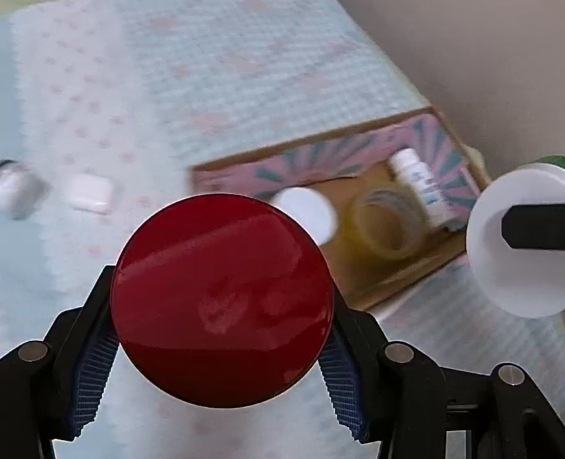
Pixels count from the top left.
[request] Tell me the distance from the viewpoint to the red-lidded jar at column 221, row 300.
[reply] 3.5 inches.
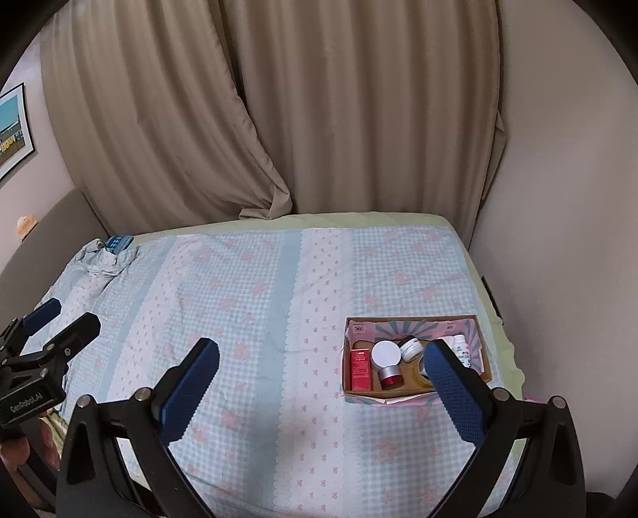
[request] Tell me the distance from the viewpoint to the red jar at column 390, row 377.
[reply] 19.4 inches.
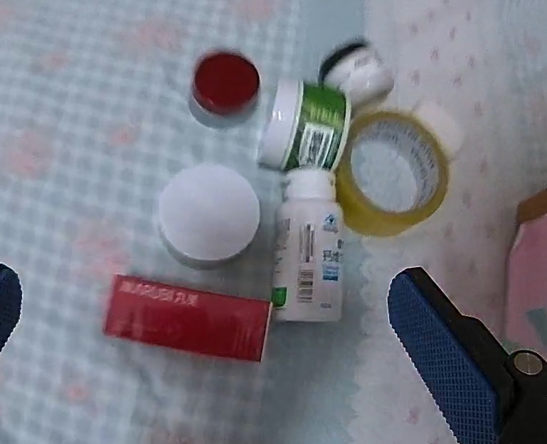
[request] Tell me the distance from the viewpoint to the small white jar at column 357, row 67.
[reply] 13.2 inches.
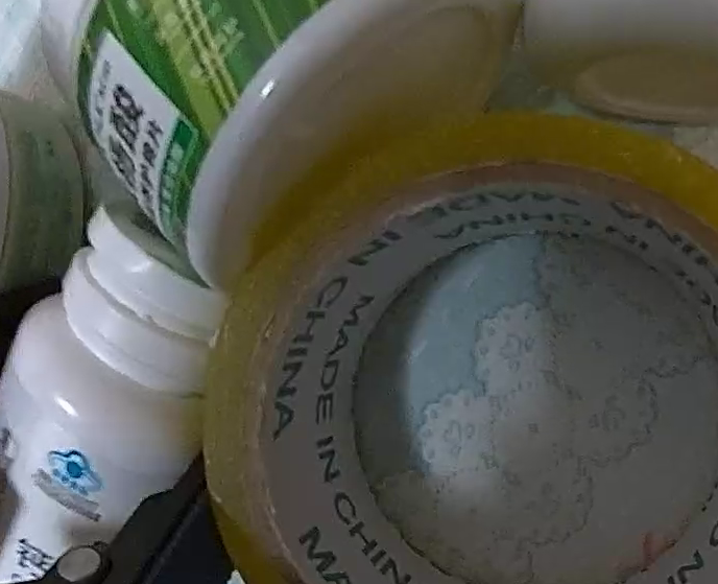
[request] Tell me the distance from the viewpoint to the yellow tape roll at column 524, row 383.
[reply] 5.4 inches.
